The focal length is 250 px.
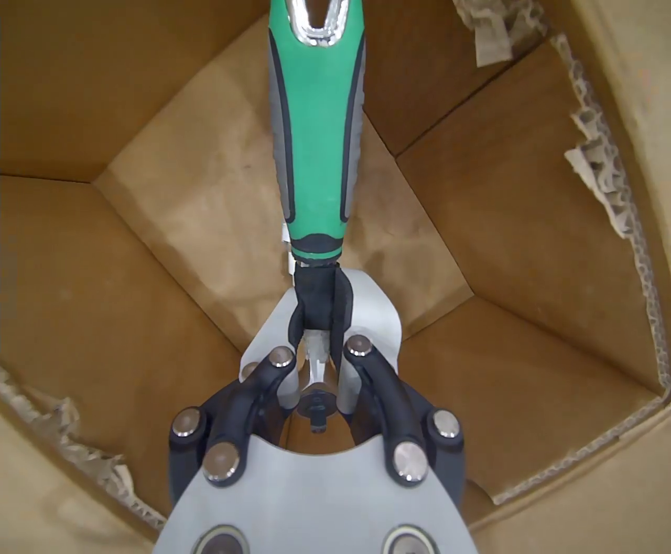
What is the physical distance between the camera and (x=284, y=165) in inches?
2.99

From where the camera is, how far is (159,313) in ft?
0.656

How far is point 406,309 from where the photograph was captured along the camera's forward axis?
9.47 inches

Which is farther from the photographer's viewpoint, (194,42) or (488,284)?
(488,284)

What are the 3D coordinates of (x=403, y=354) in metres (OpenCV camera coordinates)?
(0.068, 0.075, 0.237)

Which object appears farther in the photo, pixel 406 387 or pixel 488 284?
pixel 488 284

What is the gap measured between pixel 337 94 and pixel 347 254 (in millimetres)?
164

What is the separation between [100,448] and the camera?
11.7 centimetres

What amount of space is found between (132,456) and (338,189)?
0.172 m

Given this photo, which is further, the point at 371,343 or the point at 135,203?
the point at 135,203

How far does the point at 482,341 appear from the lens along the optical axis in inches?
7.47

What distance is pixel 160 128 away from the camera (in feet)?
0.648

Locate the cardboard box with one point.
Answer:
(525, 220)

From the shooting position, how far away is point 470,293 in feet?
0.780

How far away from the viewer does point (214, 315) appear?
242mm

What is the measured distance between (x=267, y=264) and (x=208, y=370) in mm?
101

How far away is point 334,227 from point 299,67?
0.149ft

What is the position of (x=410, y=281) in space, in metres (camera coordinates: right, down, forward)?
(0.074, 0.007, 0.233)
